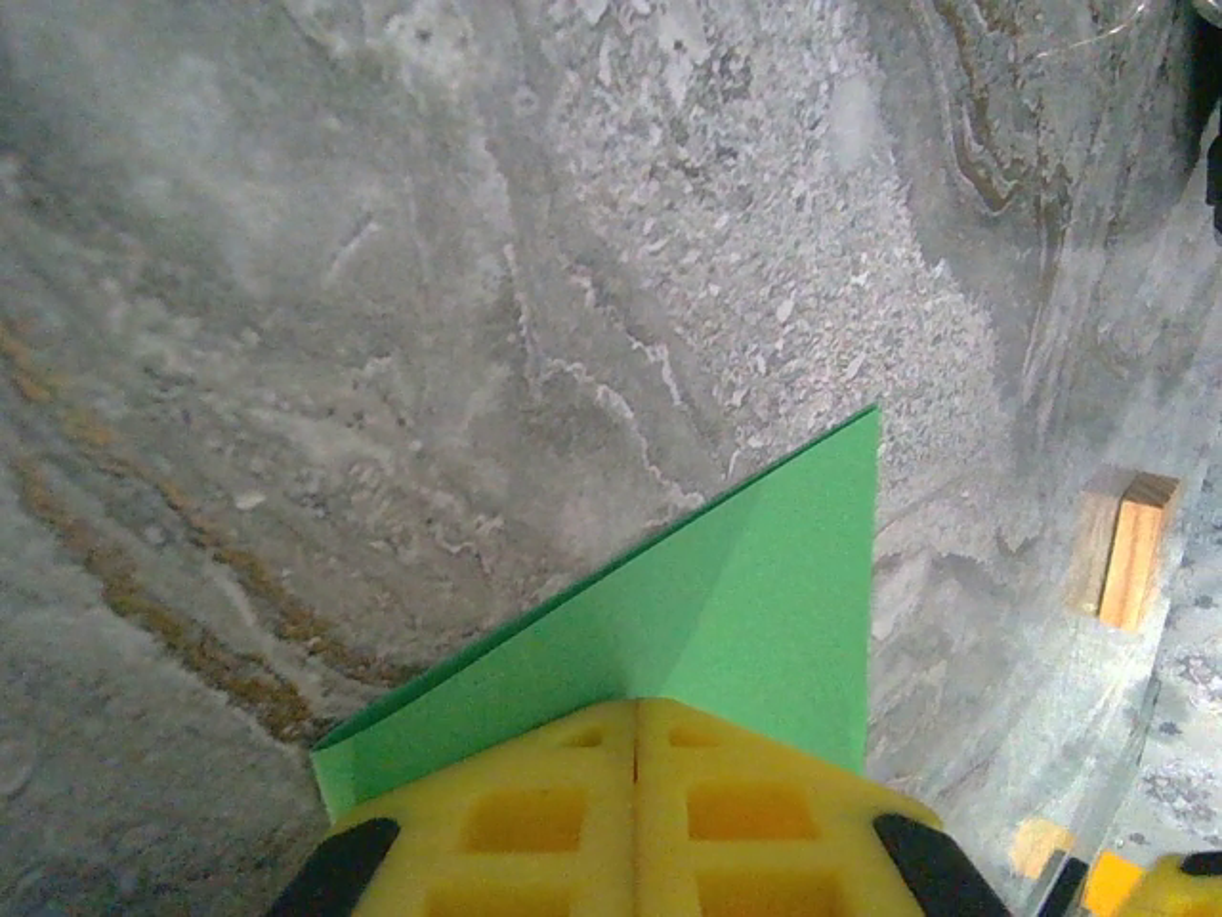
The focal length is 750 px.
> Please report the distance between the lens and the paper.
~108 millimeters
> How far does the small wooden block at (1148, 505) extend at its longest?
~65 millimeters
